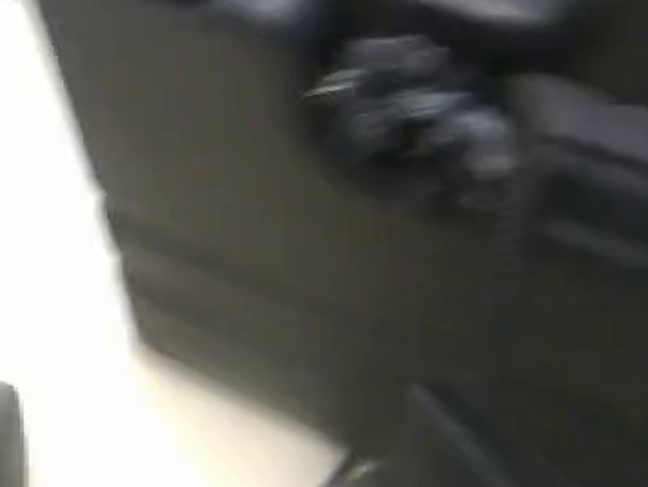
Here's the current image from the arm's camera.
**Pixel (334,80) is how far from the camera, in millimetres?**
Its depth is about 221 mm.

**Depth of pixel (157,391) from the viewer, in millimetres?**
Close to 392 mm.

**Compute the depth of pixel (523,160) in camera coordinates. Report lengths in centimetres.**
21.3 cm or so.

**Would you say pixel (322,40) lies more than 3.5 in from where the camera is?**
Yes.

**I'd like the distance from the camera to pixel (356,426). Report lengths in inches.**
13.6 in or so.

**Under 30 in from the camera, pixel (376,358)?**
Yes.

